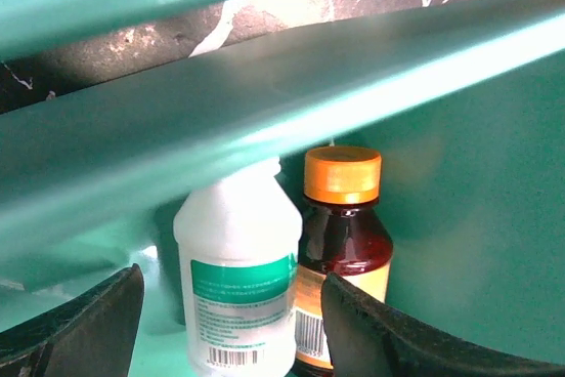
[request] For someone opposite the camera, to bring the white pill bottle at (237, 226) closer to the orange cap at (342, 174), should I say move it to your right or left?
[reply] left
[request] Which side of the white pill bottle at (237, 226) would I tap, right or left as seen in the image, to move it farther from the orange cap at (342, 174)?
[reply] right
